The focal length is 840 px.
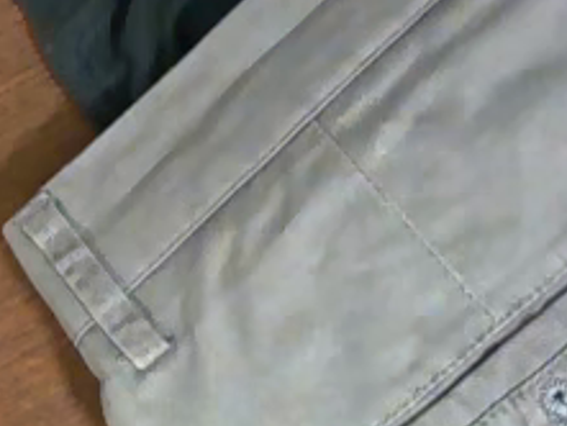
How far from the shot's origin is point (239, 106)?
214 mm

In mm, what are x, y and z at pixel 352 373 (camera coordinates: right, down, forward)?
(16, 40, 212)

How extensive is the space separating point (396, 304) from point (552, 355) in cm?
4.0

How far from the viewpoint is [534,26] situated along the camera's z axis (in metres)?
0.219

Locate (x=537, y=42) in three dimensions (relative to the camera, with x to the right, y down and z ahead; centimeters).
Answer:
(5.9, -4.0, 21.9)

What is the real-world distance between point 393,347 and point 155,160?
7.6cm

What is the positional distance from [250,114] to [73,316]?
68 mm

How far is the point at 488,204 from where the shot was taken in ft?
0.708

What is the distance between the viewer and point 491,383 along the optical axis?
0.214 meters

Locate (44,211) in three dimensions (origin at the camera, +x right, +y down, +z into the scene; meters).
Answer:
(-0.062, 0.000, 0.211)

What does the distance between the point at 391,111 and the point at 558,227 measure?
0.049 m

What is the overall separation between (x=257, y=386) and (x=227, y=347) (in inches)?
0.49

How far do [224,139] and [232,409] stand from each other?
2.68 inches

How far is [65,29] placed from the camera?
0.226 metres

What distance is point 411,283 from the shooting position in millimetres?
213

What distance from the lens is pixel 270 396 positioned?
210 millimetres

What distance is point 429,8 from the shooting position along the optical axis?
21.7 cm

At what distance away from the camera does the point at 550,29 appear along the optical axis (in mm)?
219
